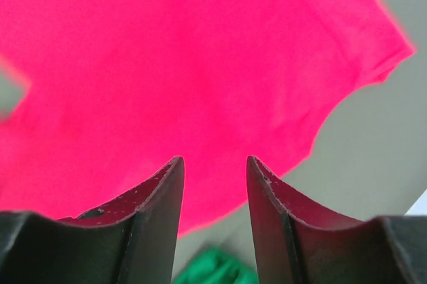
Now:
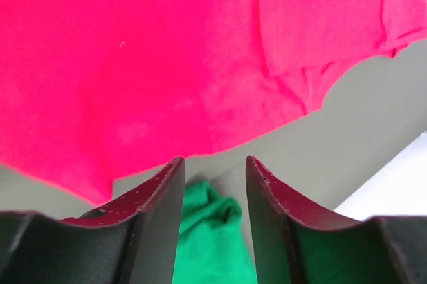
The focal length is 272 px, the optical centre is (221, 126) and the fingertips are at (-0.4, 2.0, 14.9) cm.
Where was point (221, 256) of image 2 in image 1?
out of view
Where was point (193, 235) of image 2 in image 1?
out of view
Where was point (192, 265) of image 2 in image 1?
out of view
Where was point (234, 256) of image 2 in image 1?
out of view
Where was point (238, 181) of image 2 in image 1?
[244, 241]
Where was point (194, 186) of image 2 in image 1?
[202, 255]
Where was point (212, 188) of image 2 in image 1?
[219, 253]
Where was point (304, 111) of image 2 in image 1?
[294, 162]
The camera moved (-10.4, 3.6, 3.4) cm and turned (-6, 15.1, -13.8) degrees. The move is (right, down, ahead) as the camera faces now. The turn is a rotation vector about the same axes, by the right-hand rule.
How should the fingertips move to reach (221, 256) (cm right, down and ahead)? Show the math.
In image 1: out of view, so can't triangulate
Depth ~ 27.6 cm
Right of the camera = (x - centre x) * depth / focal length = (221 - 221) * 27.6 / 272 = 0.0 cm
Down from the camera = (y - centre y) * depth / focal length = (256 - 126) * 27.6 / 272 = 13.2 cm
From the fingertips = (right, down, depth) - fingertips = (0.0, 13.2, 27.6) - (-0.4, 2.0, 14.9) = (0.4, 11.2, 12.7) cm
Would the fingertips close on that exact spot? no
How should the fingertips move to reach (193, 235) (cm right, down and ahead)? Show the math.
In image 1: out of view, so can't triangulate
Depth ~ 25.3 cm
Right of the camera = (x - centre x) * depth / focal length = (193 - 221) * 25.3 / 272 = -2.6 cm
Down from the camera = (y - centre y) * depth / focal length = (235 - 126) * 25.3 / 272 = 10.1 cm
From the fingertips = (right, down, depth) - fingertips = (-2.6, 10.1, 25.3) - (-0.4, 2.0, 14.9) = (-2.2, 8.1, 10.4) cm
Would the fingertips close on that exact spot? no
